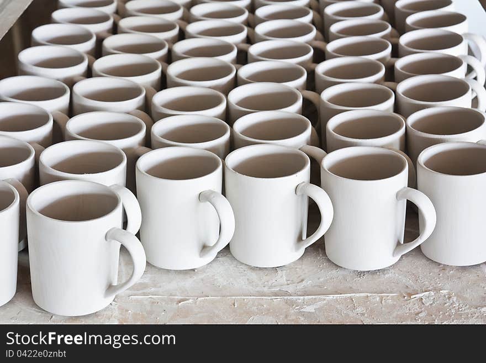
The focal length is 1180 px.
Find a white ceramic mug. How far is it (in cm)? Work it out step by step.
Location: (369, 206)
Opposite edges: (353, 146), (386, 267)
Apparent span = sqrt((386 - 353)^2 + (267 - 146)^2) = 125 px
Real span ≈ 11.0 cm
Distance from the camera = focal length * real span / apparent span = 1180 * 11.0 / 125 = 103.8 cm
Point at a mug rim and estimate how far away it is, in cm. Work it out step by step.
Location: (82, 185)
Opposite edges: (26, 200), (120, 198)
Apparent span = sqrt((120 - 26)^2 + (200 - 198)^2) = 94 px
Real span ≈ 8.0 cm
Distance from the camera = focal length * real span / apparent span = 1180 * 8.0 / 94 = 100.4 cm
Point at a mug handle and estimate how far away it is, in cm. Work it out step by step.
Location: (22, 211)
Opposite edges: (17, 180), (25, 247)
Apparent span = sqrt((25 - 17)^2 + (247 - 180)^2) = 67 px
Real span ≈ 6.0 cm
Distance from the camera = focal length * real span / apparent span = 1180 * 6.0 / 67 = 105.7 cm
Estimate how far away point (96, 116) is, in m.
1.155
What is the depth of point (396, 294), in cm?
102.6
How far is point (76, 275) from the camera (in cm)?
97.6
